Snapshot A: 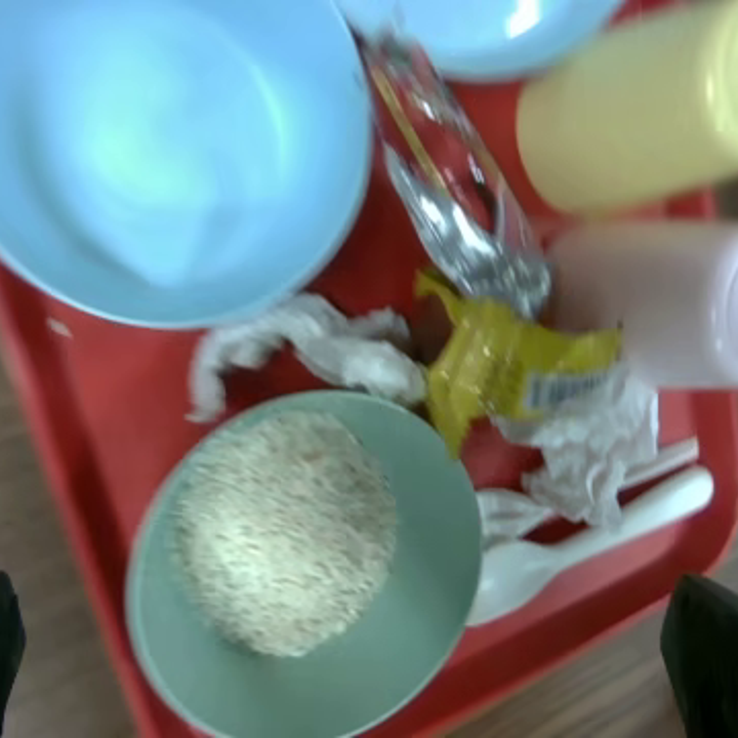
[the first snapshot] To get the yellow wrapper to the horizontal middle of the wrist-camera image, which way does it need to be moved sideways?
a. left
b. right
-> a
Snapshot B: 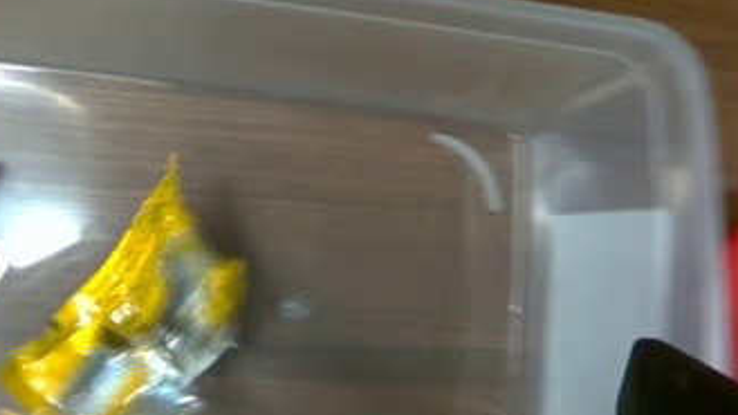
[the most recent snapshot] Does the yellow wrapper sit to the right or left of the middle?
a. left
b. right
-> a
